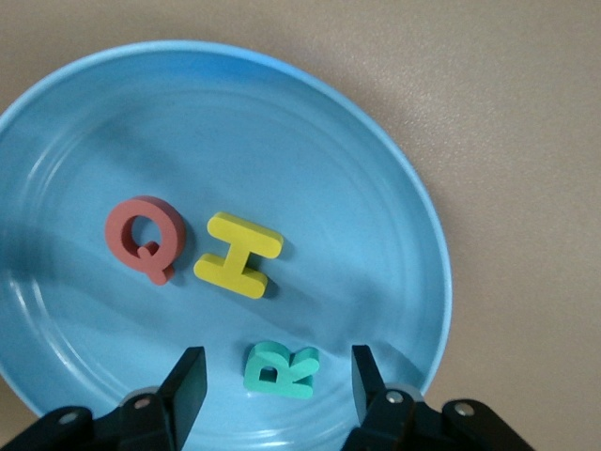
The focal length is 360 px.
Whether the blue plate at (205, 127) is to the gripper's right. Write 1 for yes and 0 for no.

0

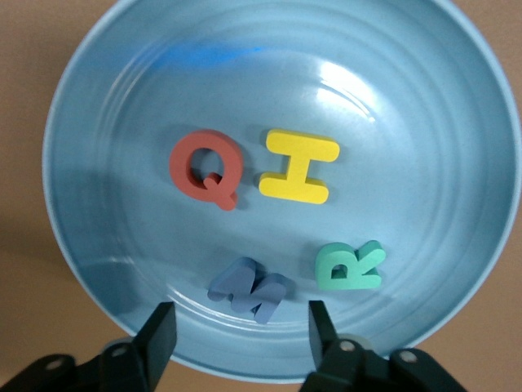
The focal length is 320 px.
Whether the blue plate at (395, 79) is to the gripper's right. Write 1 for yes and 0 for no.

1

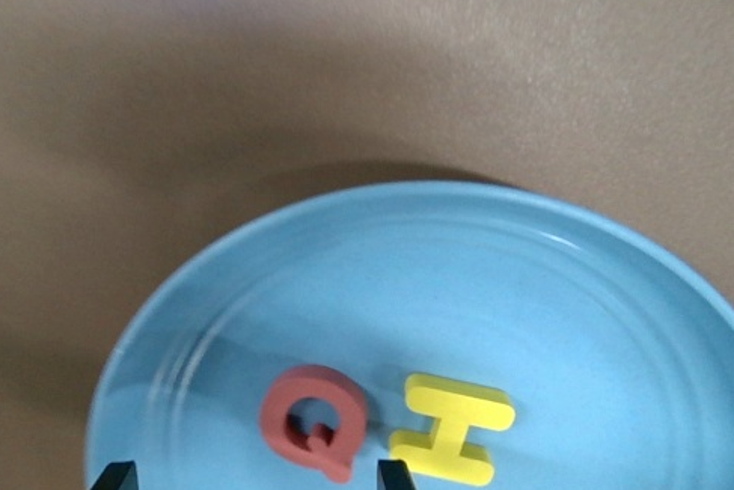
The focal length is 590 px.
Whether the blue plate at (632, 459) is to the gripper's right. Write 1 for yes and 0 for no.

1

